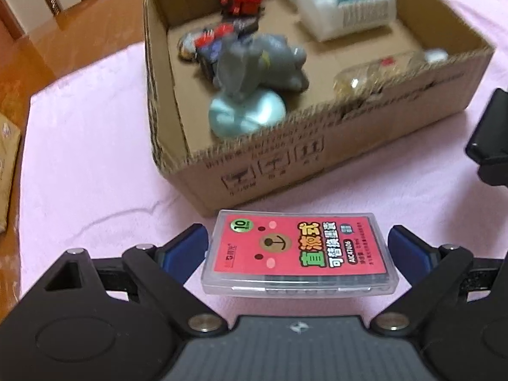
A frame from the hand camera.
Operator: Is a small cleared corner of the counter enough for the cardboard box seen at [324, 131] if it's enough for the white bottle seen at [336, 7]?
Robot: No
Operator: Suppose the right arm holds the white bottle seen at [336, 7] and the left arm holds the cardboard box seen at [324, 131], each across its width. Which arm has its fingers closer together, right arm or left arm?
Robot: Right arm
